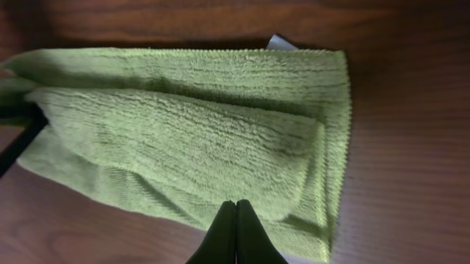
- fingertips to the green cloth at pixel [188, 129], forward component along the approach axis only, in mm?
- Approximately 62 millimeters
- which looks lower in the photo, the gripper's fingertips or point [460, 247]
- Point [460, 247]
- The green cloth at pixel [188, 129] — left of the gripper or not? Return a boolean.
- True
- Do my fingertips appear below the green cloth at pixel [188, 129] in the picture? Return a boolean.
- True
